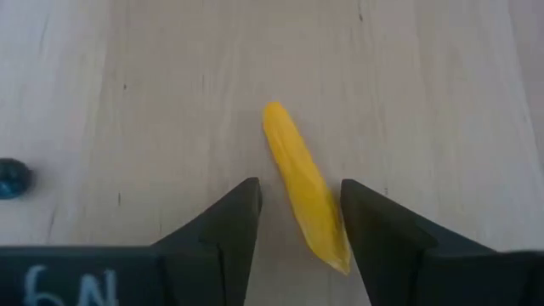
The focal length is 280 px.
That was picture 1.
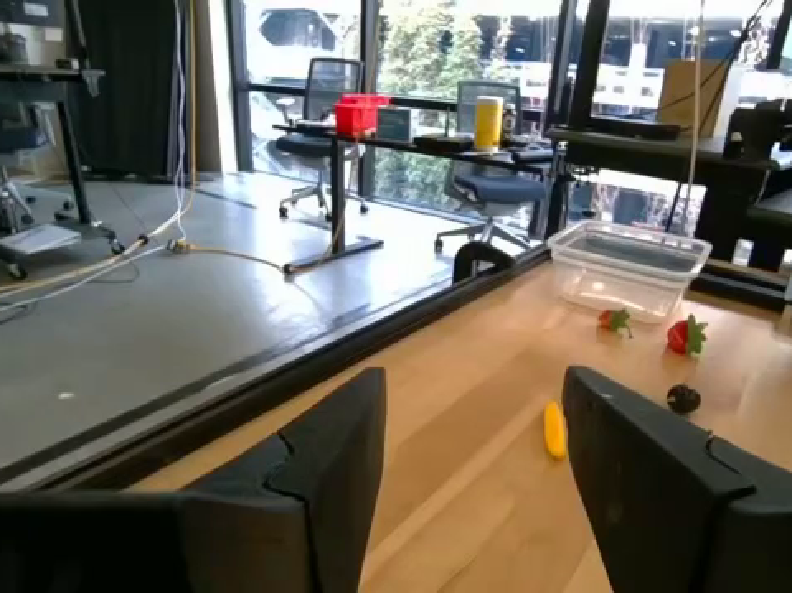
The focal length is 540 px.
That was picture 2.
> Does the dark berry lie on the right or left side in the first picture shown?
left
